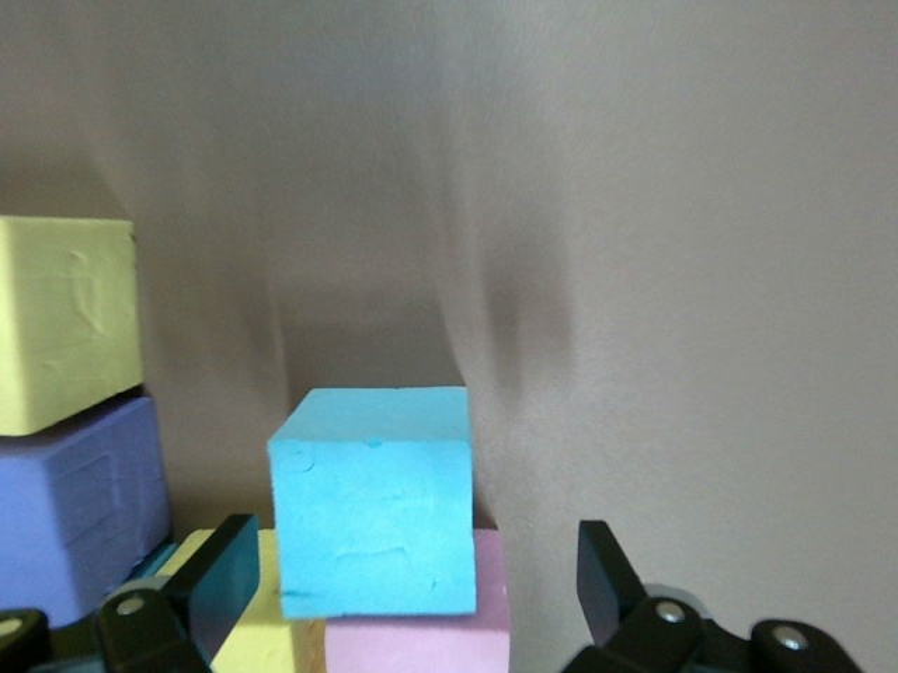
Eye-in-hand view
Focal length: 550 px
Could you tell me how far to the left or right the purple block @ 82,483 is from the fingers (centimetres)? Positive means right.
-11.1

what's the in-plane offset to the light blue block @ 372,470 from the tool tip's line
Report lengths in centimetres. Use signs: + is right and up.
-1.3, +2.6

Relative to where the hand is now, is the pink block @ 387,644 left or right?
left

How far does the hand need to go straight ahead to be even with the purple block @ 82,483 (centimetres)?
1.3

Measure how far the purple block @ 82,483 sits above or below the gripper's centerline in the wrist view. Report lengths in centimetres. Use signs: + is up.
+1.5

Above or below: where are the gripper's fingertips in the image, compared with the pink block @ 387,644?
above

